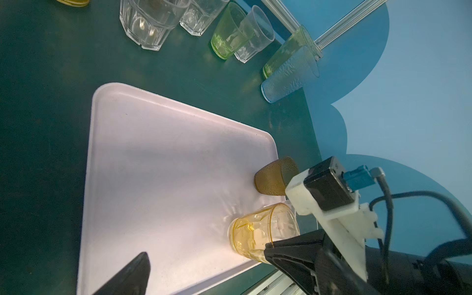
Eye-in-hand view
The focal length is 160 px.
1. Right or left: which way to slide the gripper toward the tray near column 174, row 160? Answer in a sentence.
Relative to the end effector, the tray near column 174, row 160 falls on the left.
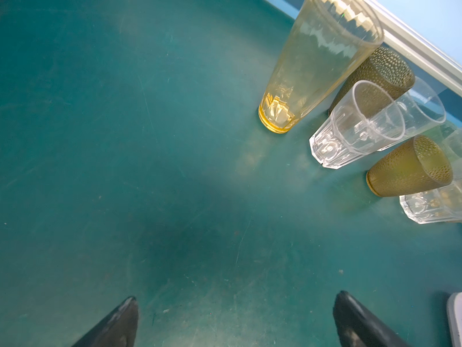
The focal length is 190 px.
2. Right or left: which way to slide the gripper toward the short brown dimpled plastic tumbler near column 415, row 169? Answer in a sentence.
Relative to the end effector, the short brown dimpled plastic tumbler near column 415, row 169 falls on the right.
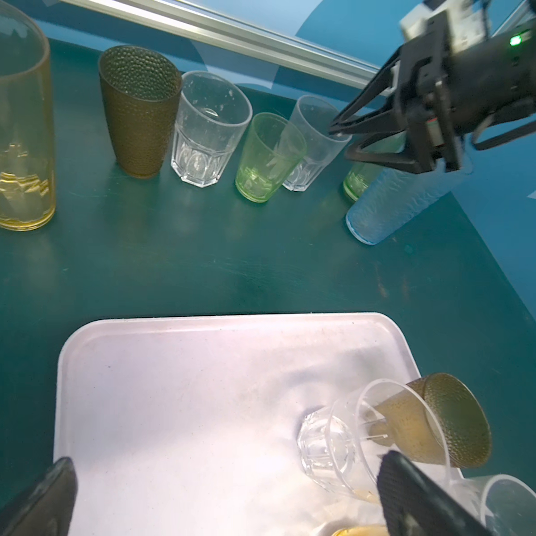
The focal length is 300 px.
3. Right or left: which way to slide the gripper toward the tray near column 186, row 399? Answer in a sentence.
Relative to the end effector, the tray near column 186, row 399 falls on the left.
